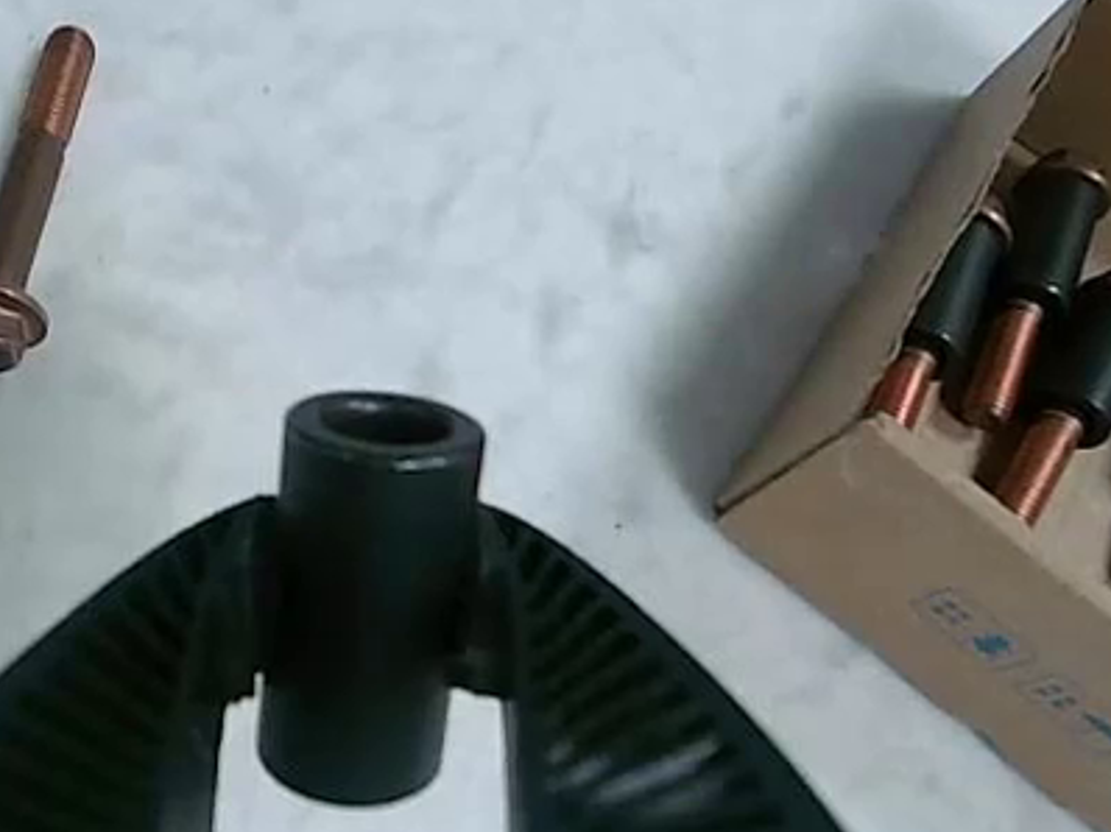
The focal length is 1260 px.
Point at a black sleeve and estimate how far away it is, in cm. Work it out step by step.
Position in the image: (378, 587)
Edges: (277, 591), (472, 609)
Size in pixels = √((472 − 277)² + (609 − 591)²) = 196 px
Actual size ≈ 2.0 cm
Depth = focal length × actual size ÷ size in pixels = 1260 × 2.0 ÷ 196 = 12.9 cm
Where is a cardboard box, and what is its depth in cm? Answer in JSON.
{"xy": [1081, 610], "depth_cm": 19.2}
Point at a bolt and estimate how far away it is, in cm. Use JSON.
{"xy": [9, 210], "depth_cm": 23.1}
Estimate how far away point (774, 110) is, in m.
0.30
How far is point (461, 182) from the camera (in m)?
0.27
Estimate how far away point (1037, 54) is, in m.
0.27
